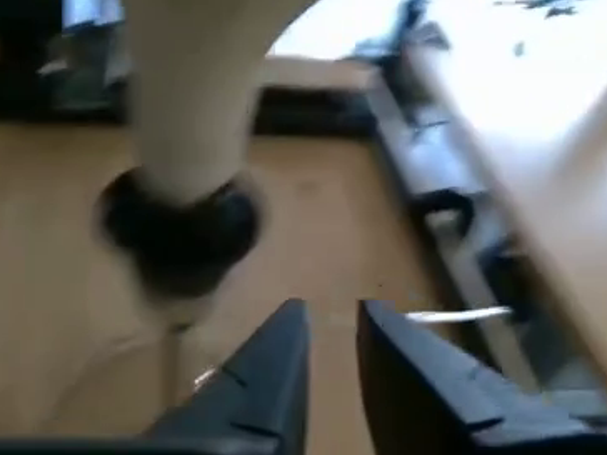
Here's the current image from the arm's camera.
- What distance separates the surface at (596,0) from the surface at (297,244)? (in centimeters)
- roughly 251.0 centimeters
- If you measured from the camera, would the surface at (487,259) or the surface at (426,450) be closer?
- the surface at (426,450)
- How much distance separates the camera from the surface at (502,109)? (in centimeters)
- roughly 76.4 centimeters
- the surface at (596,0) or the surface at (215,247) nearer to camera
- the surface at (215,247)
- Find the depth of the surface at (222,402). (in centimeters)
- roughly 6.4 centimeters
